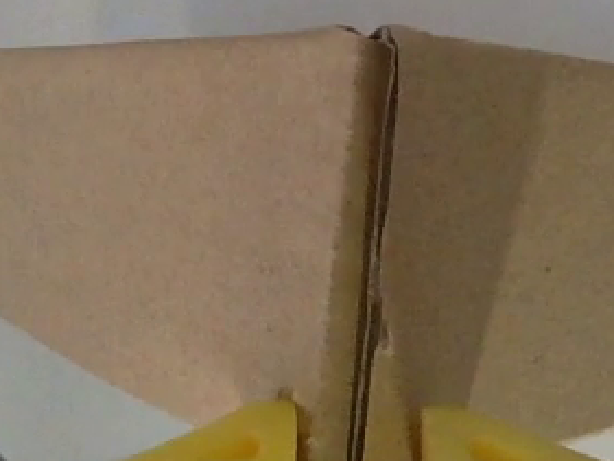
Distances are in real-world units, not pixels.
Input: How far is it from the spot at pixel [433, 143] over to the spot at pixel [1, 350]?
Output: ~63.5 cm
Input: please estimate depth for the spot at pixel [508, 149]
Output: ~9.6 cm
Input: I'm trying to tell which is farther from the camera, the spot at pixel [457, 123] or the spot at pixel [57, 293].
Output: the spot at pixel [57, 293]
